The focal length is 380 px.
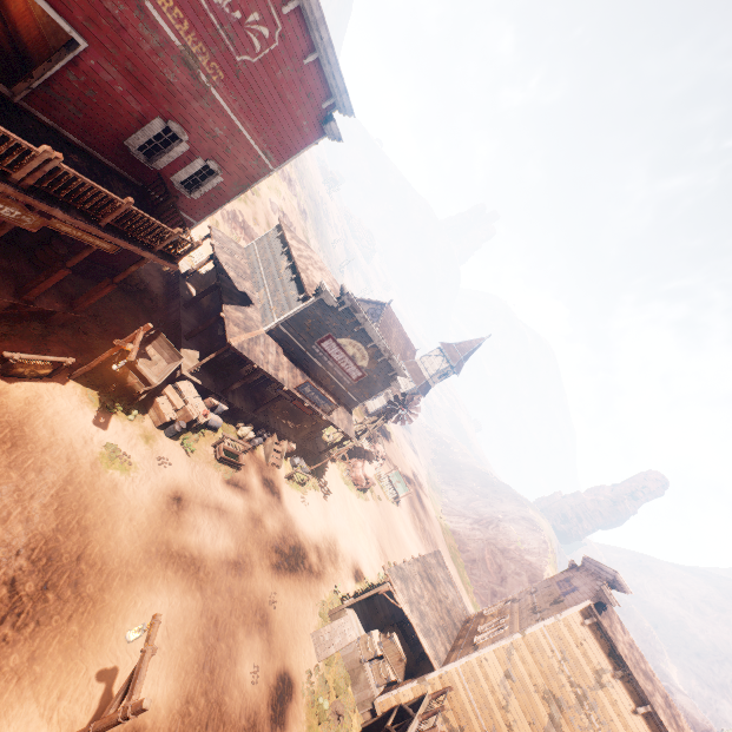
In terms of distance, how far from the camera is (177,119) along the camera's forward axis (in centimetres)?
1178

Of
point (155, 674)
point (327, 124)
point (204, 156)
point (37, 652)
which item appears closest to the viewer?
point (37, 652)

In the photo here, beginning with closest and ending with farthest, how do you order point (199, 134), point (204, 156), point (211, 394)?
1. point (199, 134)
2. point (204, 156)
3. point (211, 394)

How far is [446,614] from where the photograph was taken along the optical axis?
71.4ft

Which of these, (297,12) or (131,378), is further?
(131,378)

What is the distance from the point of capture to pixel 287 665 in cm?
1453

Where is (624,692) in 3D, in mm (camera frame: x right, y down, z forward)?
(9708, 12279, 14142)

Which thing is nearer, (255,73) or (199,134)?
(255,73)

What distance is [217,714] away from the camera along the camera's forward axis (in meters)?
11.1

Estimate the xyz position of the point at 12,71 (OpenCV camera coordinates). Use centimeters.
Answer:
(-923, -769, 991)

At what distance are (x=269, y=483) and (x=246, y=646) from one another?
7868 mm

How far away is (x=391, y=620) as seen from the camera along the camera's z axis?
22496 millimetres

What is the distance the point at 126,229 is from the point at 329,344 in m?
11.9

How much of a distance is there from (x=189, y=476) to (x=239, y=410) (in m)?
5.20

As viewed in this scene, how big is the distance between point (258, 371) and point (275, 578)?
9.27 m

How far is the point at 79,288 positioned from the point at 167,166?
632 centimetres

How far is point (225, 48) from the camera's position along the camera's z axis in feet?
35.0

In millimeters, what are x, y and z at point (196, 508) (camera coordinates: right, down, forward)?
(-6532, 5486, 14614)

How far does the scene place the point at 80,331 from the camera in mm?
13992

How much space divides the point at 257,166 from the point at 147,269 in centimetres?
984

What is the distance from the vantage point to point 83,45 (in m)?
8.96

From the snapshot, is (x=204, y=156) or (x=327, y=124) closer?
(x=204, y=156)

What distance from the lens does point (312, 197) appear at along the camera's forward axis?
78.4 m
